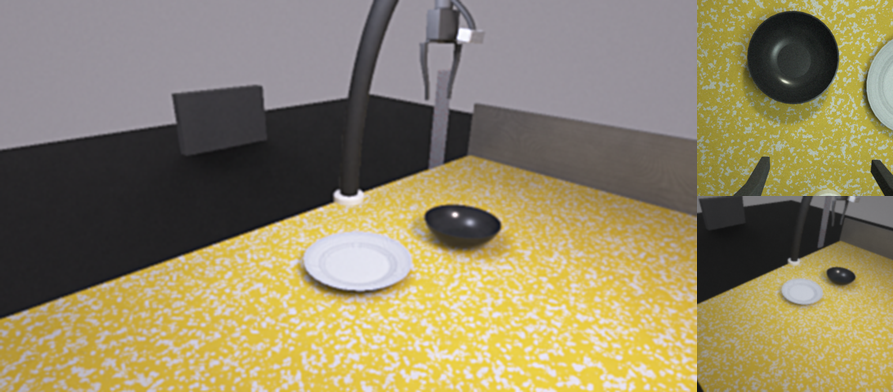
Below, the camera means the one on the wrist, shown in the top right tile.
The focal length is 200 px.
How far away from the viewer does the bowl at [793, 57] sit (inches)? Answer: Approximately 17.7 inches.
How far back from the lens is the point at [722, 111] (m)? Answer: The camera is 0.470 meters from the point at [722, 111].
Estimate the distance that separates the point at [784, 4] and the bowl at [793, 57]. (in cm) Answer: Roughly 11.7 centimeters.
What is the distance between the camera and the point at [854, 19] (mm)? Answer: Looks like 443 millimeters.
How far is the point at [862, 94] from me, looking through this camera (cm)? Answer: Estimated at 46.2 centimeters.
